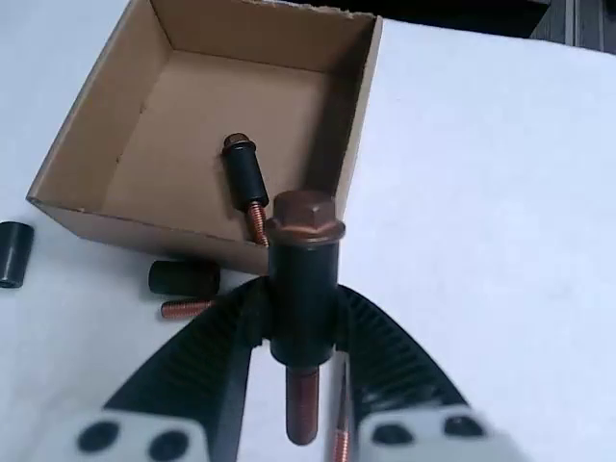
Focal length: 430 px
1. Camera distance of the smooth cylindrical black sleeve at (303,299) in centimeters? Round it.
12 centimetres, roughly.
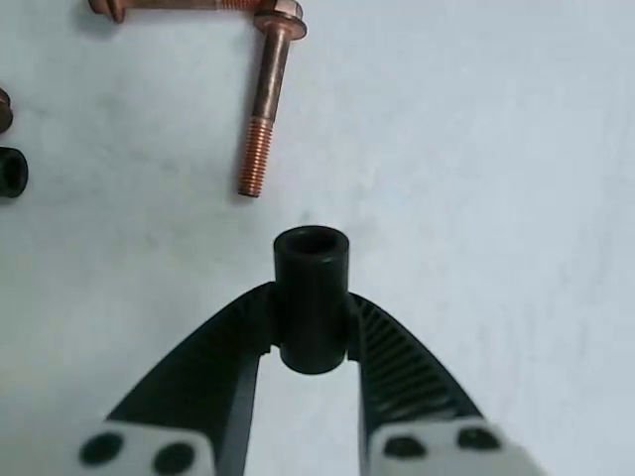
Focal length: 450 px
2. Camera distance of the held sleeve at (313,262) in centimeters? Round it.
11 centimetres, roughly.
